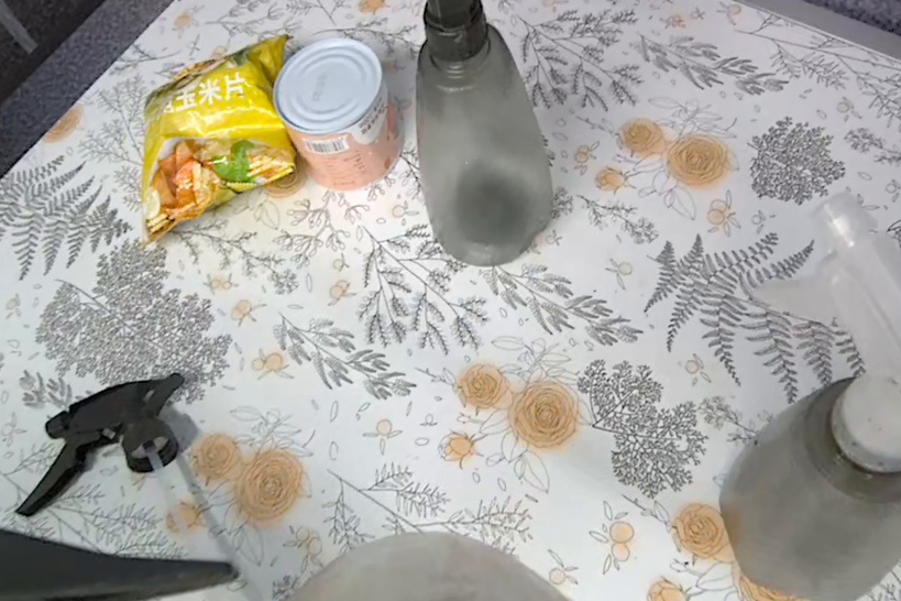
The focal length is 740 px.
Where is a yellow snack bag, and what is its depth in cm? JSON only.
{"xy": [219, 146], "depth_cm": 51.3}
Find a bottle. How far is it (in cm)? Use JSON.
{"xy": [482, 142], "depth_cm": 40.5}
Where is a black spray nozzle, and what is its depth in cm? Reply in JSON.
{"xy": [453, 13], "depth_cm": 35.3}
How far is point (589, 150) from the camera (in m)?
0.510
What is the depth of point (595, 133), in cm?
51.5
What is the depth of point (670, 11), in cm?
54.6
